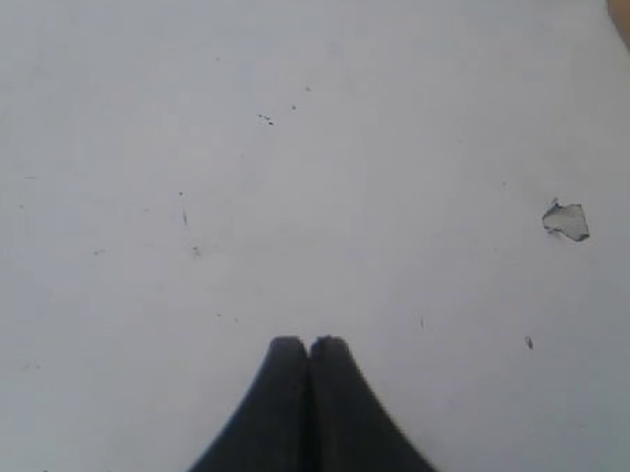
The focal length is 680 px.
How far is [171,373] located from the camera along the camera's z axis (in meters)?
0.243

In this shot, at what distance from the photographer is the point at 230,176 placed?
30.0 centimetres

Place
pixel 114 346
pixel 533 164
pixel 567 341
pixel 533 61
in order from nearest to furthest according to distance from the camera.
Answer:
pixel 114 346
pixel 567 341
pixel 533 164
pixel 533 61

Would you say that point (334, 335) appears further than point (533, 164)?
No

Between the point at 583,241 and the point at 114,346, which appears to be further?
the point at 583,241

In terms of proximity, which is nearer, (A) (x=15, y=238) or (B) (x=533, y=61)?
(A) (x=15, y=238)

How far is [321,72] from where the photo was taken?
0.352 metres

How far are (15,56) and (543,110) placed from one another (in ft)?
0.882

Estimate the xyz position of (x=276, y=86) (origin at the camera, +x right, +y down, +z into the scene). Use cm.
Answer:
(-2.0, -7.5, 34.0)

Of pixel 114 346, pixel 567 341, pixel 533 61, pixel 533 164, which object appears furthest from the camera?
pixel 533 61

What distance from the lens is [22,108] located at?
0.991 feet

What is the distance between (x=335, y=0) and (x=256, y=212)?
0.547ft

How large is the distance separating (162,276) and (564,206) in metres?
0.190

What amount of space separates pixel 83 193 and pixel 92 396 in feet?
0.293

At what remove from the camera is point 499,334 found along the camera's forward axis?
10.93 inches

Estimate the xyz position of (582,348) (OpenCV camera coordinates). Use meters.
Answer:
(0.107, 0.045, 0.281)

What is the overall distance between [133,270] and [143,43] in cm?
13.6

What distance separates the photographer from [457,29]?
396 mm

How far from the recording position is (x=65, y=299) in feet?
0.828

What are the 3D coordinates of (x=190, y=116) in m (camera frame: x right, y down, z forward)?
(-0.059, -0.056, 0.317)

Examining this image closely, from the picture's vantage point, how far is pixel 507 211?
0.318 metres

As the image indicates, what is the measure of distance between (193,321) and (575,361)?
0.151 meters

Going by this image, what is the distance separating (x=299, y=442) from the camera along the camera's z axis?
0.086 meters
